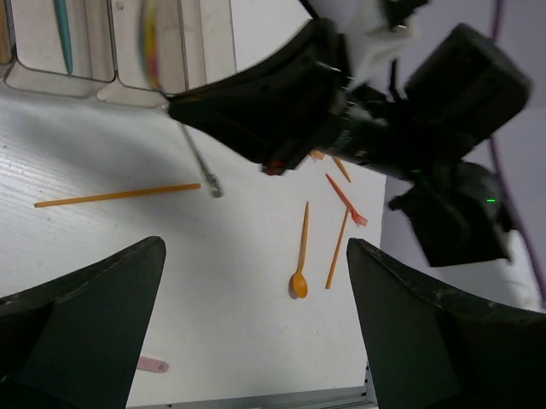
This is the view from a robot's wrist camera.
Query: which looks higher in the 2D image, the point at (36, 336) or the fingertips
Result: The fingertips.
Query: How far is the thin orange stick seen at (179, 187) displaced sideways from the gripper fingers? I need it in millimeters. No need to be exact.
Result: 107 mm left.
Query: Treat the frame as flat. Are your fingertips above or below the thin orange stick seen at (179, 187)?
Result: Below.
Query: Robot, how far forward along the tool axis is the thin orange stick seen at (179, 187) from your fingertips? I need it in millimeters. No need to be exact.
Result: 207 mm.
